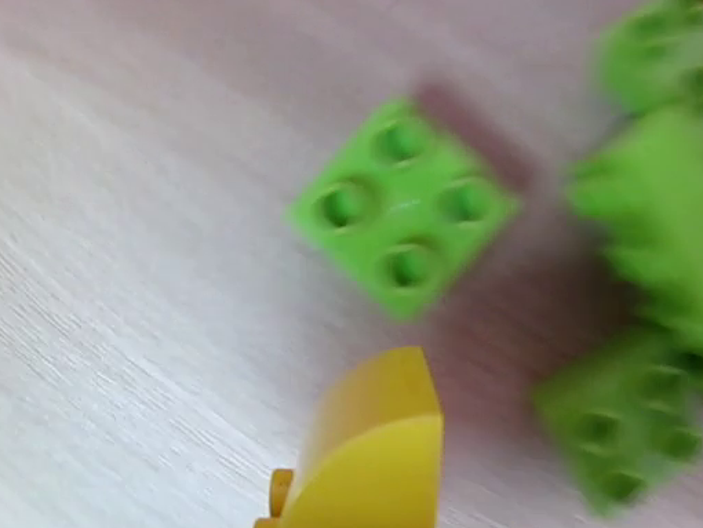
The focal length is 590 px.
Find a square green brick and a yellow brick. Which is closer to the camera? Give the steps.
Square green brick: pixel (404, 204), depth ~ 10.7 cm
Yellow brick: pixel (368, 503), depth ~ 6.2 cm
Comparison: 6.2 < 10.7
Closer: yellow brick
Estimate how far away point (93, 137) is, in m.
0.132
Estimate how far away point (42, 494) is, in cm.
14.1
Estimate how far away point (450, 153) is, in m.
0.106
